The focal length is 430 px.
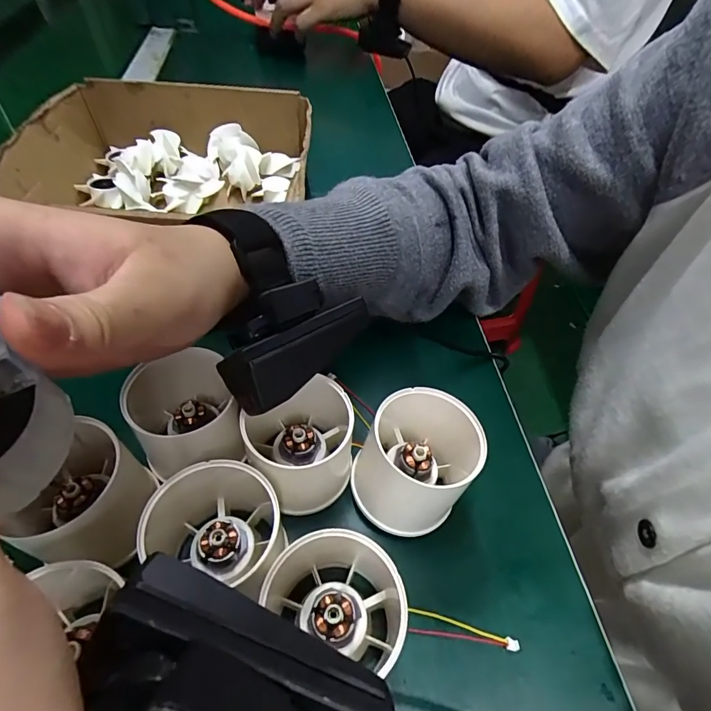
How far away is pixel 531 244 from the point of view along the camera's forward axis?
257 mm

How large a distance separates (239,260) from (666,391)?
0.676ft

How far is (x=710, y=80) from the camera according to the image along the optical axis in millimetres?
177

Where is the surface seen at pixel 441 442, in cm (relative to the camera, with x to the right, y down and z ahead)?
(4.6, 4.6, 22.8)

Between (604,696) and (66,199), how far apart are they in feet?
1.515

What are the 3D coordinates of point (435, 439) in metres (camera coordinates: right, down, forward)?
(0.043, 0.045, 0.231)

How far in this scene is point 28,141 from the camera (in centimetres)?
30.8

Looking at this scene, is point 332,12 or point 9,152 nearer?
point 9,152

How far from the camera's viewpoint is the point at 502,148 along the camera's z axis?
0.852 ft

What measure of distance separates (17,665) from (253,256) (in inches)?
5.87

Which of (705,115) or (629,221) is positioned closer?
(705,115)

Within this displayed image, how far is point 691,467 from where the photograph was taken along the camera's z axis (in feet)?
0.599

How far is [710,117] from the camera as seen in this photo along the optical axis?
183mm

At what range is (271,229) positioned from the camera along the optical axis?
19.1 cm

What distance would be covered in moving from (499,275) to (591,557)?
20.4 cm

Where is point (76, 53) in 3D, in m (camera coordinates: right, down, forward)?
(-0.679, -0.735, 1.042)

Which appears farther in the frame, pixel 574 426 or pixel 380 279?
pixel 574 426

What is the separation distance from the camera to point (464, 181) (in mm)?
273

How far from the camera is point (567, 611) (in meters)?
0.198

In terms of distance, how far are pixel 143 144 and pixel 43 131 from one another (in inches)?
2.79

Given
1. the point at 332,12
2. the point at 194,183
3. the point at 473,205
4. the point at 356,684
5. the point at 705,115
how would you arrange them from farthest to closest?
the point at 332,12
the point at 194,183
the point at 473,205
the point at 705,115
the point at 356,684

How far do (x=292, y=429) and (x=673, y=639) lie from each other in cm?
19.3

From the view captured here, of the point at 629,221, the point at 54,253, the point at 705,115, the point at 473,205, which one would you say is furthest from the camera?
the point at 473,205
